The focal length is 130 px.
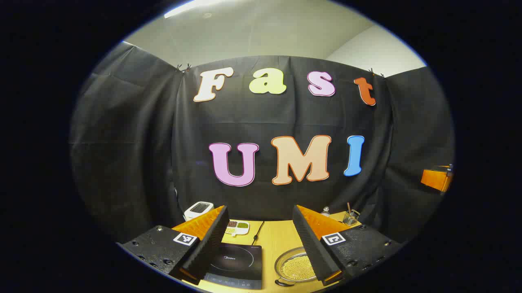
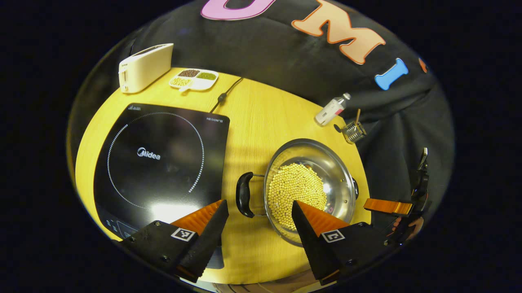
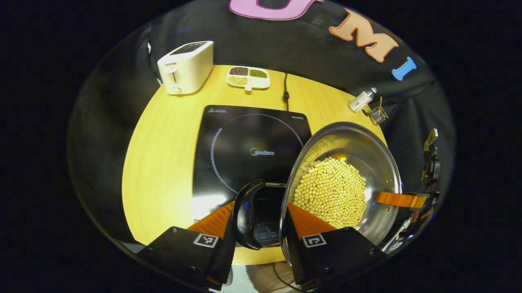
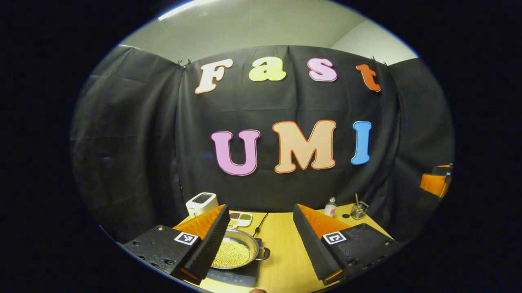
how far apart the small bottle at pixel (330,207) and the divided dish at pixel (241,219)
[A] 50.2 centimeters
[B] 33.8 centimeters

[A] 50.2 centimeters

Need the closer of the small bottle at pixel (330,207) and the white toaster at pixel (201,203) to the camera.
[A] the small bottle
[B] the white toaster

[A] the small bottle

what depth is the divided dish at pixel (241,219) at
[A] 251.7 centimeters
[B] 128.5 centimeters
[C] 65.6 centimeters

[C] 65.6 centimeters

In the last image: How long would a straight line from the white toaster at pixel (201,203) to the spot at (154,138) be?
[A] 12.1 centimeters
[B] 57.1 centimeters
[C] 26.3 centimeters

[B] 57.1 centimeters

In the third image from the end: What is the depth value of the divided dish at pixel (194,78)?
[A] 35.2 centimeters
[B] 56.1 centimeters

[A] 35.2 centimeters

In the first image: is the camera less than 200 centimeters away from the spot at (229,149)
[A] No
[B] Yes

[B] Yes

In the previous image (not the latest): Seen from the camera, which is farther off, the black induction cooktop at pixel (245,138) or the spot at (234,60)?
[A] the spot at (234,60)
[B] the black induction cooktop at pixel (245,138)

[A] the spot at (234,60)

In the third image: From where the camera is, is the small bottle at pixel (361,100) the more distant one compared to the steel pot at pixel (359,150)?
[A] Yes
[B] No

[A] Yes

